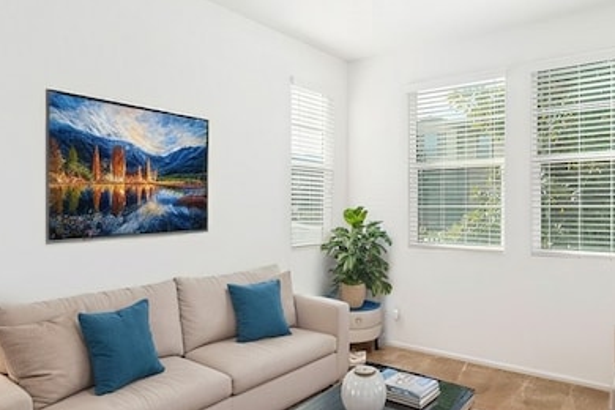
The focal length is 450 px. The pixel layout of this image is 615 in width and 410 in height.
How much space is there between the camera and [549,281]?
3.48m

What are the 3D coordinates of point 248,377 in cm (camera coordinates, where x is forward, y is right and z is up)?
(281, -33, -104)

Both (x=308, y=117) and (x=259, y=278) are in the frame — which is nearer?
(x=259, y=278)

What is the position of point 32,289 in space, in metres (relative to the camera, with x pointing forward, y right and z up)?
(2.78, -1.50, -0.47)

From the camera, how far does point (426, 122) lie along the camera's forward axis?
4.31 m

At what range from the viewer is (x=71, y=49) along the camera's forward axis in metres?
2.93

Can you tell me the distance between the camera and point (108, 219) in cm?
309

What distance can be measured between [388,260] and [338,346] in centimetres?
131

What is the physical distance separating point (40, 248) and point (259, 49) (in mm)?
2267

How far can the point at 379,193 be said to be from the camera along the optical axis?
461 cm

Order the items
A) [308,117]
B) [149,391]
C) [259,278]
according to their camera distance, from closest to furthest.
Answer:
[149,391]
[259,278]
[308,117]

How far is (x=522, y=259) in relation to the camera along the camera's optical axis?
11.9 feet

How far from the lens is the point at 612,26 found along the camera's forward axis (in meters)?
3.17

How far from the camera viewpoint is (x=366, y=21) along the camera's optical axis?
3.79 meters

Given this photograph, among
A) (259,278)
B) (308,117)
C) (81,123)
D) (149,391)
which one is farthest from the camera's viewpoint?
(308,117)

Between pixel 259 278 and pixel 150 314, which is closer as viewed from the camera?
pixel 150 314

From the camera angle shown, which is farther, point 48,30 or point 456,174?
point 456,174

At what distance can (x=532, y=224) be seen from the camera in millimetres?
3571

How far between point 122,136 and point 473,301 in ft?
10.1

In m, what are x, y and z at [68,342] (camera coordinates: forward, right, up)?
(2.52, -1.19, -0.70)

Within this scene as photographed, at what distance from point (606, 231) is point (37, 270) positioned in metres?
3.84

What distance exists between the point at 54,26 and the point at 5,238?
1235 mm

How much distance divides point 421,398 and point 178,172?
2286mm
